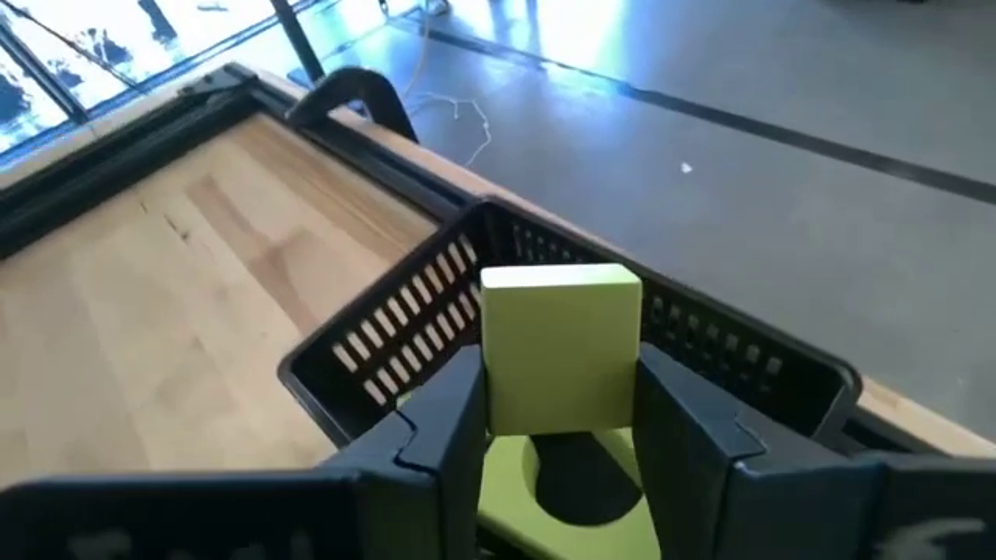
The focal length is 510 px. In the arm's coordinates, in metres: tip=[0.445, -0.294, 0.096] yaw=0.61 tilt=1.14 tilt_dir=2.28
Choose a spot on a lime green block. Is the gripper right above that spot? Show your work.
Lime green block: pixel (561, 350)
Going straight down, the gripper lands at: (558, 367)
Gap right in the image ≈ 0.002 m
Gap up in the image ≈ -0.005 m (measured in the arm's xy plane; from this camera angle, the point appears above the landing spot)
Image right, in the arm's axes = (cos(yaw), sin(yaw)) = (cos(0.61), sin(0.61)) = (0.820, 0.573)
Image up, in the arm's axes = (-sin(yaw), cos(yaw)) = (-0.573, 0.820)
Move = gap right * image right + gap up * image up = 0.002 * (0.820, 0.573) + (-0.005) * (-0.573, 0.820) = (0.005, -0.003) m
Goal = tip + move = (0.445, -0.294) + (0.005, -0.003) = (0.450, -0.297) m
Distance to move = sqrt(0.005^2 + (-0.003)^2) = 0.006 m
Lined up (within 0.02 m)? 0.006 < 0.02, so yes
